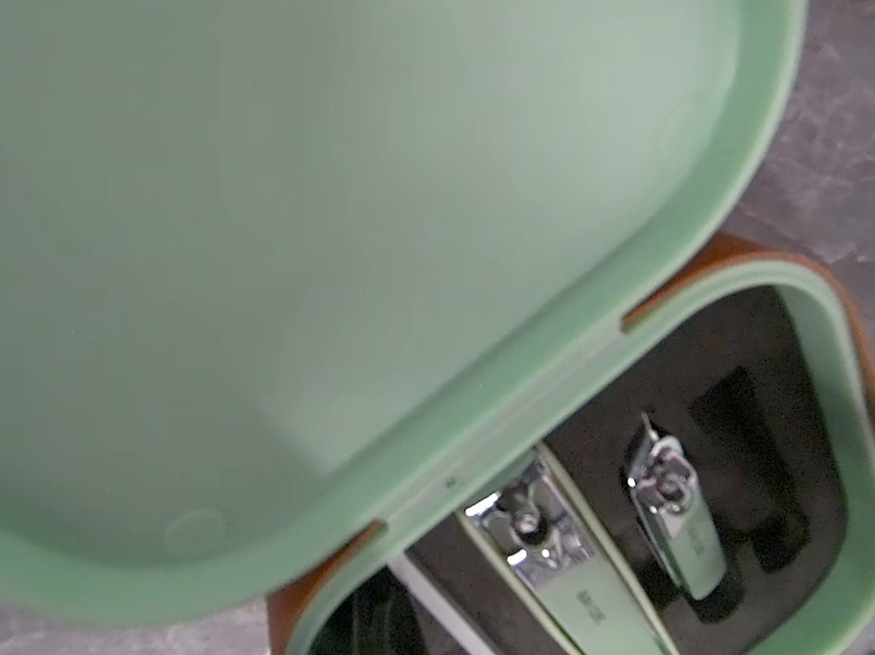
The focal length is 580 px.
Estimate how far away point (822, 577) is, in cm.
12.8
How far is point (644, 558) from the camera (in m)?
0.11
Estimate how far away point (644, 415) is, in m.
0.10
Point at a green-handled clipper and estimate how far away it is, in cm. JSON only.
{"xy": [536, 529], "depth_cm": 10.0}
